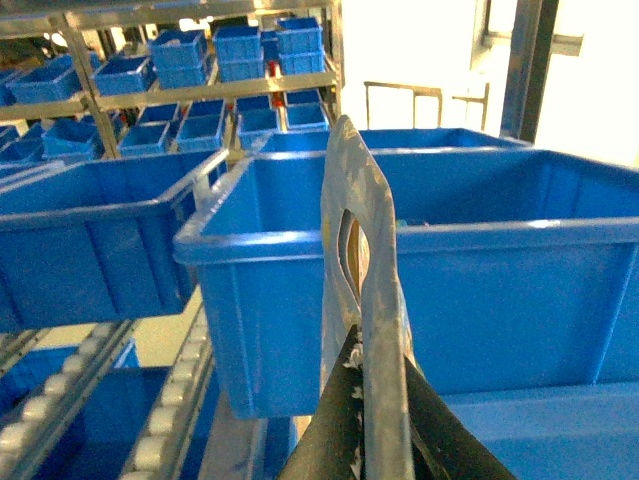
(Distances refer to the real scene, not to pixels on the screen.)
Going straight from the point at [519, 379] to the point at [358, 360] covers 12.5 inches.
The point at [519, 379] has a depth from the camera of 13.5 inches.
Looking at the point at [358, 360] and the point at [31, 317], what sits nearer the lens is the point at [358, 360].
Between the point at [31, 317] and the point at [191, 174], the distance is 12.1 inches.
The actual distance between the point at [242, 188] and the point at [525, 306] is close to 13.4 inches.
The point at [525, 306] has a depth from the camera of 12.2 inches.
Of the point at [191, 174] and the point at [242, 188], the one in front from the camera's view is the point at [242, 188].
